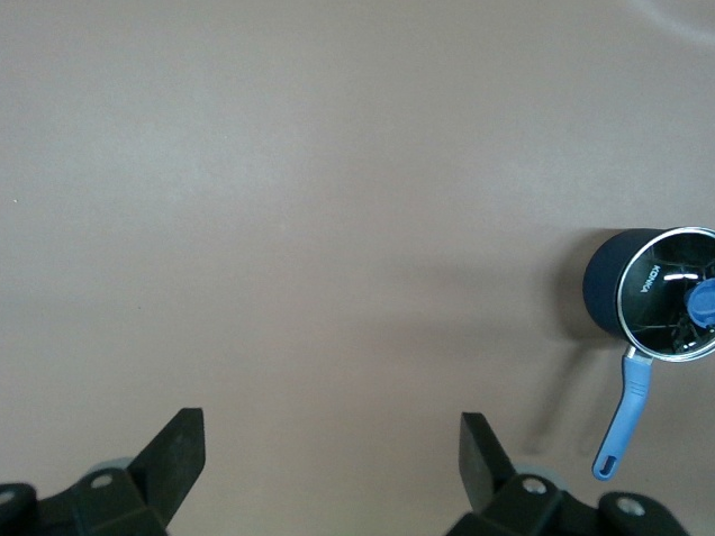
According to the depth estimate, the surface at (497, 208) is 60.1 cm from the camera.
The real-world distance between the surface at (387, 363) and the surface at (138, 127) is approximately 46.1 cm.
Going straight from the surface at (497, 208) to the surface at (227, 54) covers 41.0 cm.
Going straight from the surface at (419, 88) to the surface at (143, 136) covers 36.7 cm.
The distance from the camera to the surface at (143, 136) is 56.7 cm.
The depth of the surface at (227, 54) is 55.8 cm.
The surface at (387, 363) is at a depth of 62.3 cm.
